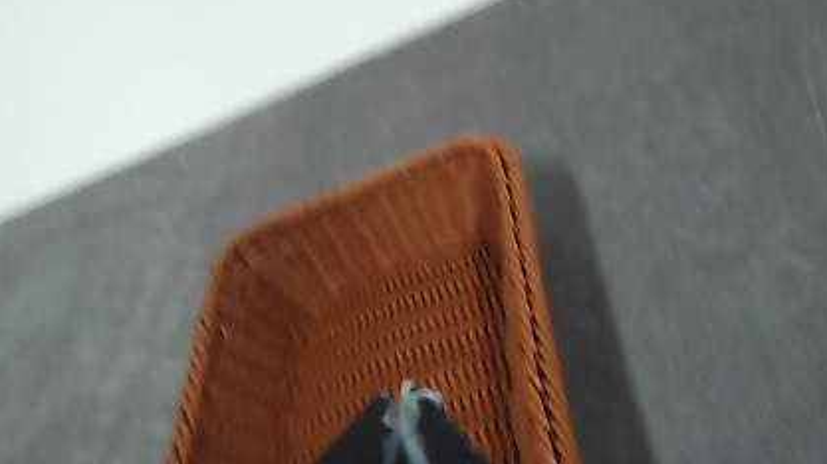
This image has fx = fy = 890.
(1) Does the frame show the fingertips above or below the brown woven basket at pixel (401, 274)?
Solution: The fingertips appear below the brown woven basket at pixel (401, 274) in the frame.
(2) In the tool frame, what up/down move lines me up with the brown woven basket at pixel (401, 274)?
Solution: Move 0.135 meters down.
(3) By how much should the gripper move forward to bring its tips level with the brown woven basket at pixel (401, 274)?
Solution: Estimated 0.364 meters.
